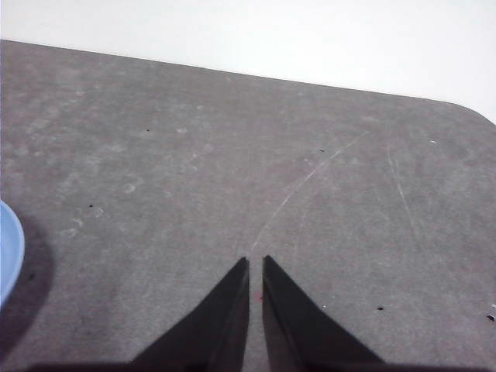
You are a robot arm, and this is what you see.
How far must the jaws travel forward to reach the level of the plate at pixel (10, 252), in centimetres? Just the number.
9.8
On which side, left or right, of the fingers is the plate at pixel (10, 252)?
left
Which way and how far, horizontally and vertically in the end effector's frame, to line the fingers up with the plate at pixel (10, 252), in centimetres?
left 16.4, then down 5.4
